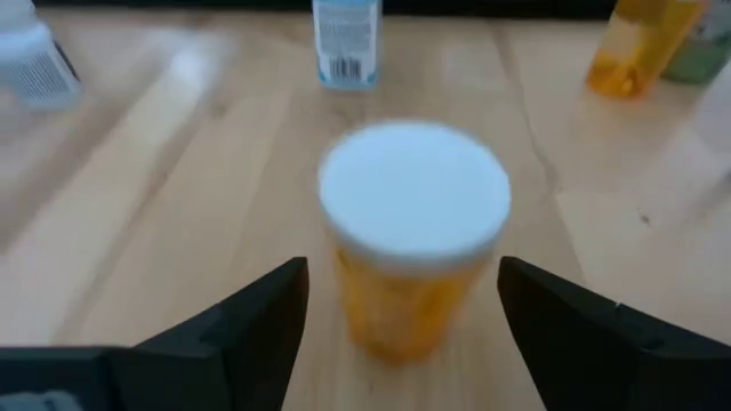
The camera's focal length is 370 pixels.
Input: Are my fingertips within 15 inches of the white bottle @ [338, 46]? Return a boolean.
Output: true
Input: From where the fingers are now, what move reaches the white cap @ [432, 206]? Give all three directions. Answer in inches.
Output: right 0.1 / up 1.1 / back 0.7
